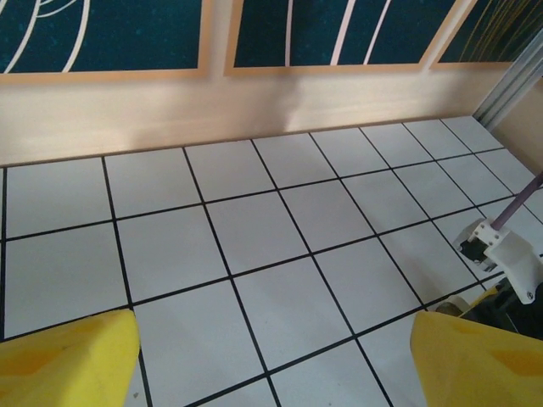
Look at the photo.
Is the spot at 473,351 in excess of 10 centimeters from the lens? (yes/no)

no

ok so the spot at 310,260 and the spot at 340,376, which one is further away from the camera in this shot

the spot at 310,260

the depth at the spot at 203,327?

31.6 centimeters

How far back from the lens is the spot at 330,43?

42.4 centimeters

